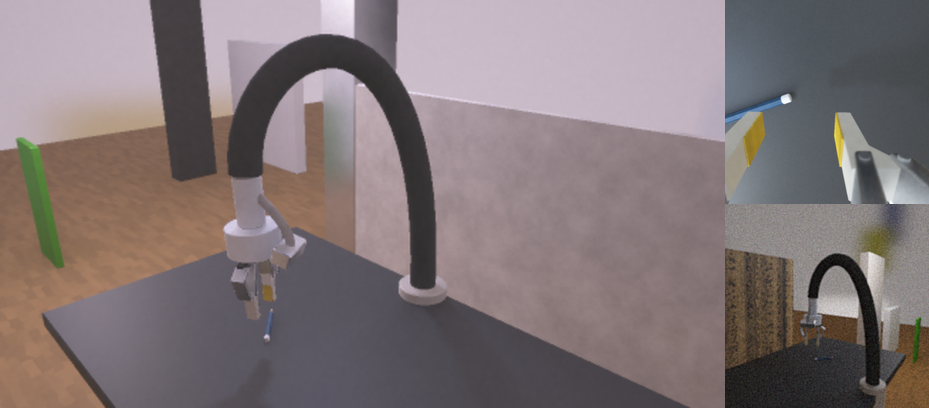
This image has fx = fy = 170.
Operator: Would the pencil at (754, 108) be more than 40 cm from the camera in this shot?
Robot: No
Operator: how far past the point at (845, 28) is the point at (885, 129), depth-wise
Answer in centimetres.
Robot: 3.9 cm
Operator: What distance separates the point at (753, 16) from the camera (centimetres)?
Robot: 14.9 cm
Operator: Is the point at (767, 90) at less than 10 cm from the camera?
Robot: No
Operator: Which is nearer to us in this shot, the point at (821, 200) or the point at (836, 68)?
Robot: The point at (836, 68)
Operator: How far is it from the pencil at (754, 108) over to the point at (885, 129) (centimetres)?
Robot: 14.6 cm
